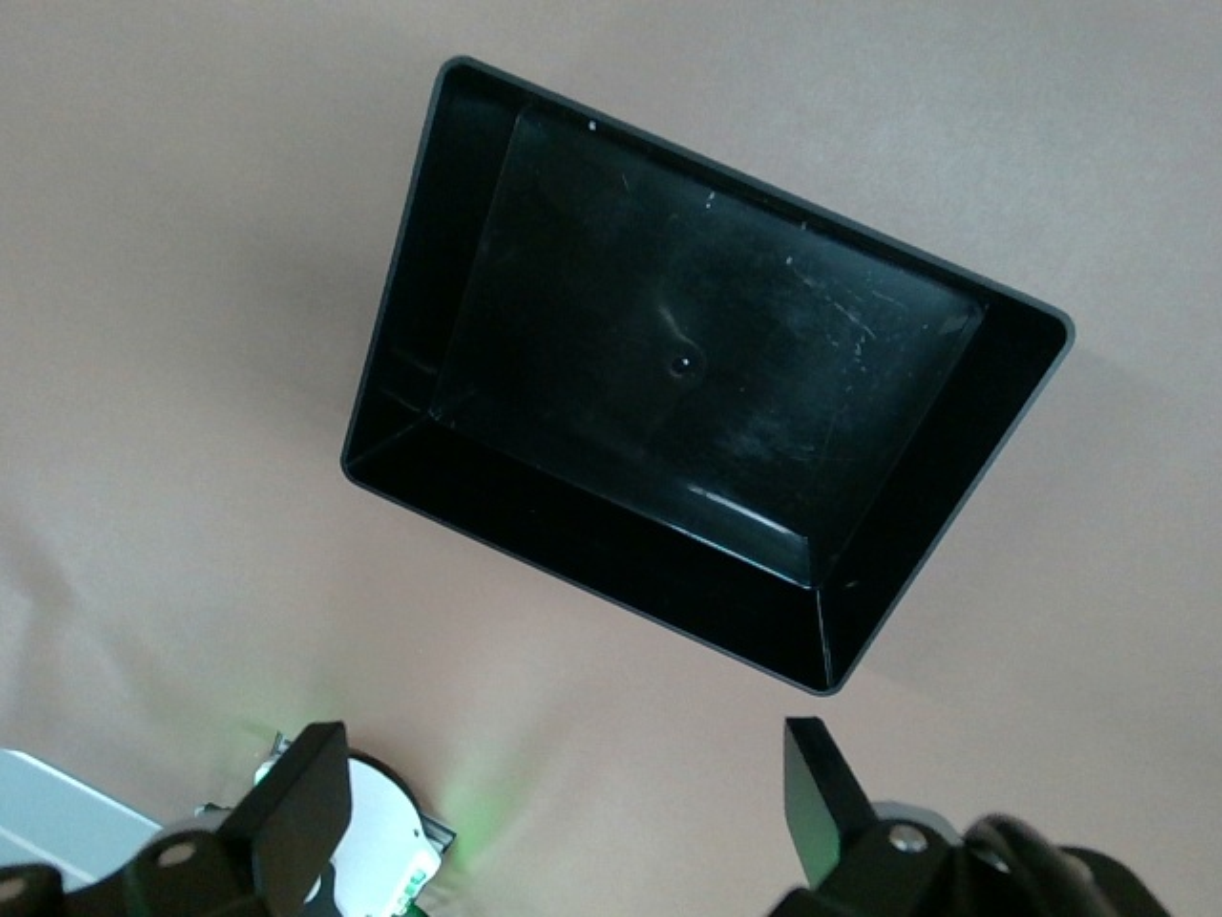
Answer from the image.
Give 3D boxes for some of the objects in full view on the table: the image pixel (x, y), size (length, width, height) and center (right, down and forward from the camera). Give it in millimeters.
- black plastic tray: [737, 413]; [325, 242, 87]; [35, -43, 438] mm

